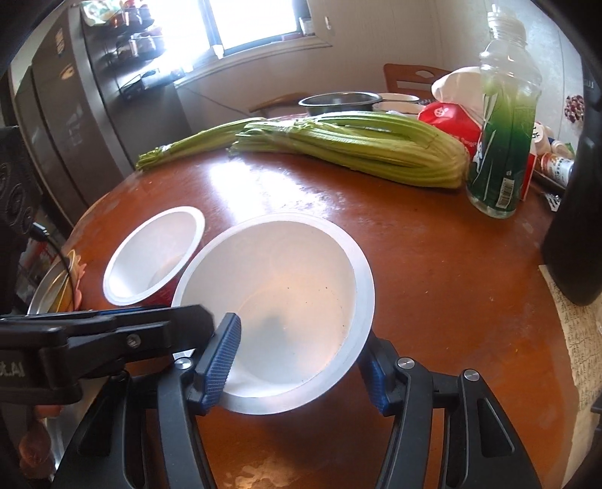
Less than 60 centimeters from the camera: is that where the spot at (322, 134) is? True or false?
true

How far does the spot at (322, 134) sit from the spot at (341, 134)? (Unit: cm)
Around 2.8 centimeters, point to point.

Depth of the spot at (245, 316) from the viewer? (Unit: cm)
Around 14.5 centimeters.

What's the distance to the spot at (341, 134) from the camera position? (Unit: cm)
Maybe 25.7 centimeters.

How far does the camera sit from the spot at (351, 352)? (Unit: cm)
I'd say 8.2 centimeters.

What's the range from the camera to the spot at (276, 339)? (Unit: cm)
The spot at (276, 339) sits about 13.5 centimeters away.

closer one? the spot at (386, 184) / the spot at (294, 301)
The spot at (294, 301) is nearer.

Using depth, how far is the spot at (294, 301) from the spot at (276, 339)? (Unit: cm)
Somewhere around 2.6 centimeters.

